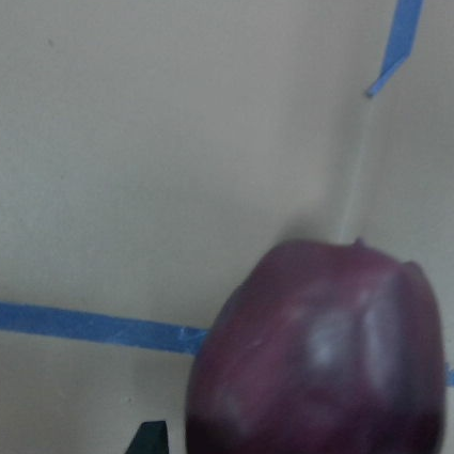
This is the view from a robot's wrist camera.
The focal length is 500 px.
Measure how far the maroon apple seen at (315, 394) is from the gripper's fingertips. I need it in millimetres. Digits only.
18
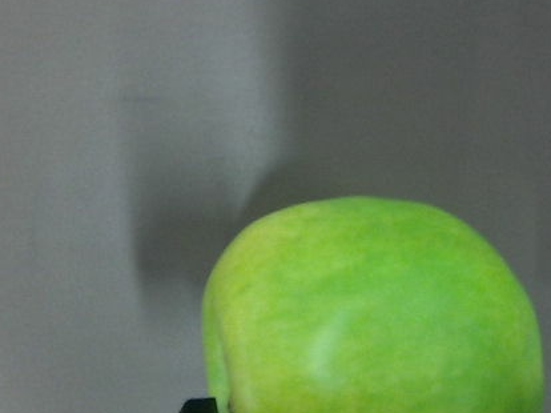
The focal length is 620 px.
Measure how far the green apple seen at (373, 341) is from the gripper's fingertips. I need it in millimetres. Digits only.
32
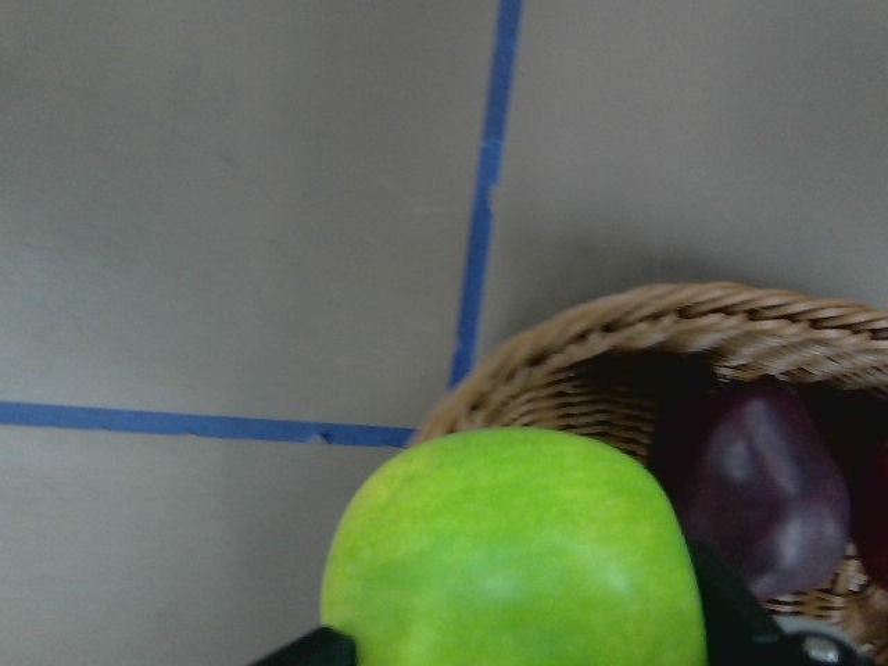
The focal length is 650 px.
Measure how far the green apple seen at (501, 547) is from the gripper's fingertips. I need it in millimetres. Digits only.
30
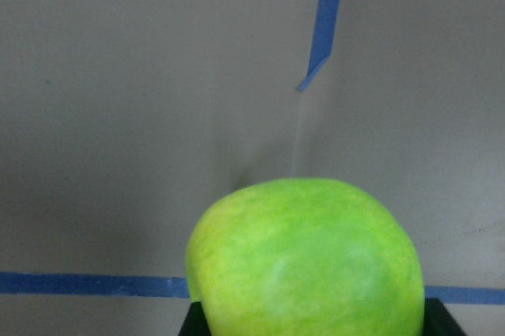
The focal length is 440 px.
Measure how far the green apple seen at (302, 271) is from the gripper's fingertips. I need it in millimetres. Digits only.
24
